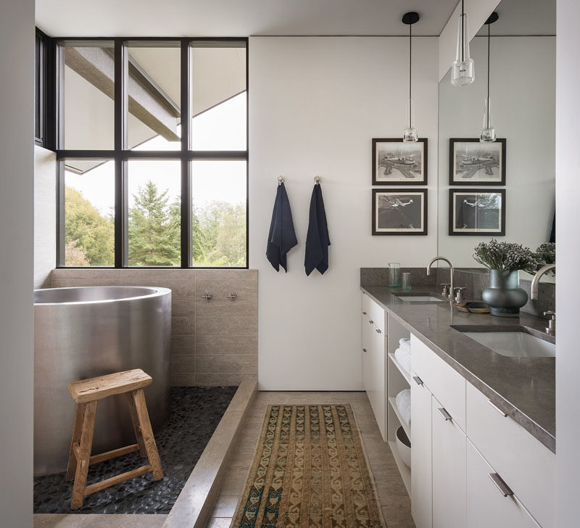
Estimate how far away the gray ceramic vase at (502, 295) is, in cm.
173.1
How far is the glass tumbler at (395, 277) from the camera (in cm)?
296.3
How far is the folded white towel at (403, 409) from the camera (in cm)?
179.8
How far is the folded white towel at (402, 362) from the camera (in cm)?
177.7
